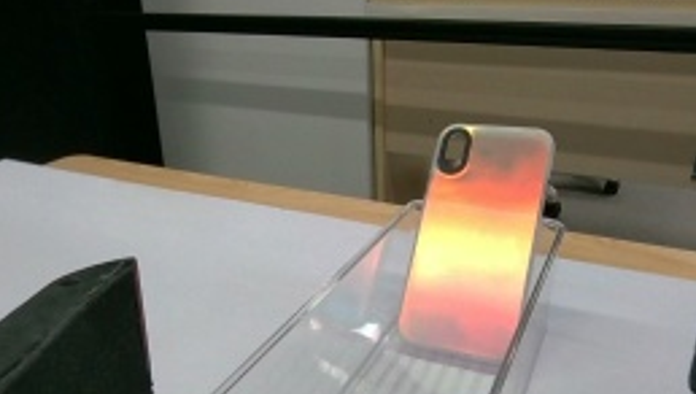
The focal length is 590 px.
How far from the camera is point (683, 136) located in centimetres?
132.2

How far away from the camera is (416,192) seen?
201.9 centimetres

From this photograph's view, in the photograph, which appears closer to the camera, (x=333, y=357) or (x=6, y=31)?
(x=333, y=357)

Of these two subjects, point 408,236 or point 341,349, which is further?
point 408,236

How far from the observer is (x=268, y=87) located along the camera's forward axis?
1.762 metres

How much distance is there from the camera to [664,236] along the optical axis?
184.8 cm

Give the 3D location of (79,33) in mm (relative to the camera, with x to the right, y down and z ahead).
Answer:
(-684, -413, 1547)

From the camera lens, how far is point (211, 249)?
493 millimetres

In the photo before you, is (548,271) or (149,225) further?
(149,225)

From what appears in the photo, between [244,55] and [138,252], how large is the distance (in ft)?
4.447

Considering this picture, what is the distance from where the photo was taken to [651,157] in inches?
53.95

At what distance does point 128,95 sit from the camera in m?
1.661

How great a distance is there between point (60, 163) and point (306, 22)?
0.662 meters

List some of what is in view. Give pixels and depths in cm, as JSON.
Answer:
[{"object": "case", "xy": [476, 244], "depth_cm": 35.2}, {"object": "desk", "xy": [662, 68], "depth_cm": 129.4}]

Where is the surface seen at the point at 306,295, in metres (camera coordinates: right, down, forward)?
(-0.030, 0.071, 0.419)

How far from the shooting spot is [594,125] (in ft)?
4.610

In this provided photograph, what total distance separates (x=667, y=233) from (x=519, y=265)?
181.0cm

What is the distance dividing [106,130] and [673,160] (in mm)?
1473
